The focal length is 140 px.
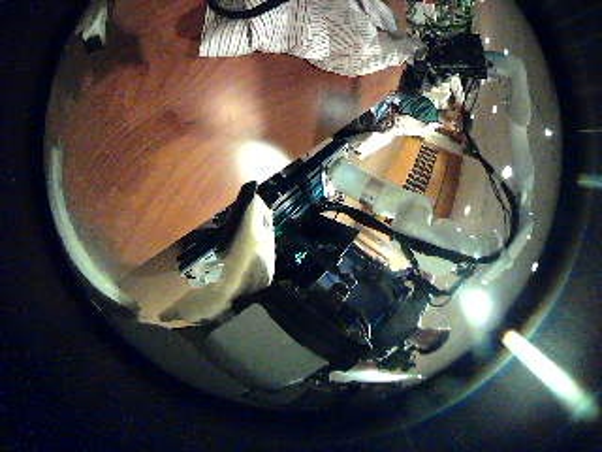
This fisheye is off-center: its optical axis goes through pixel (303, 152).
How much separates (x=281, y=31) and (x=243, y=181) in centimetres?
18.2

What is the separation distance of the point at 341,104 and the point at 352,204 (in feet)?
11.712

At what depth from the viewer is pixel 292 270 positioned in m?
0.358

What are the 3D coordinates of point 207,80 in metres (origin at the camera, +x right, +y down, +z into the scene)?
(-0.093, -0.070, 0.112)

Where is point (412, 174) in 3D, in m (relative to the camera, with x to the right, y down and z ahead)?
(4.012, 0.796, 4.356)

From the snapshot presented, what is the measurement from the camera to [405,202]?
0.984 feet

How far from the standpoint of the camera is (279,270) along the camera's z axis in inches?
14.81

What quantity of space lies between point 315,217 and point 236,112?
1.575 ft

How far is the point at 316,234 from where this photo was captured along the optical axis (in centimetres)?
45.3

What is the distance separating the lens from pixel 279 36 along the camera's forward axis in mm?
107

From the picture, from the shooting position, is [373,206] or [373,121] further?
[373,121]

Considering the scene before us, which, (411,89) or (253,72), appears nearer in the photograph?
(253,72)

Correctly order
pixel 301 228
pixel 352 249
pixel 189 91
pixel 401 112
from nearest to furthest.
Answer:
pixel 189 91
pixel 301 228
pixel 352 249
pixel 401 112

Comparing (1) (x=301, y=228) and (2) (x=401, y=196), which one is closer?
(2) (x=401, y=196)

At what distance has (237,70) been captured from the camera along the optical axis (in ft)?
0.421

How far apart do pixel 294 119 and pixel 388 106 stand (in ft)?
2.638

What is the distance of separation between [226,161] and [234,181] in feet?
0.108

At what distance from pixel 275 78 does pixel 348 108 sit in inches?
7.41

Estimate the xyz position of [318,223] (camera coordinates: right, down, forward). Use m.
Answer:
(0.059, 0.265, 0.499)

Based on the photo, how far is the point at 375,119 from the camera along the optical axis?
0.771m

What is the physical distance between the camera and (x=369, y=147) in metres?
0.806

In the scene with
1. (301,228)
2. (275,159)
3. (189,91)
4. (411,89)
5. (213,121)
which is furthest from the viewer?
(301,228)

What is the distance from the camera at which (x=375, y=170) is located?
3.673m
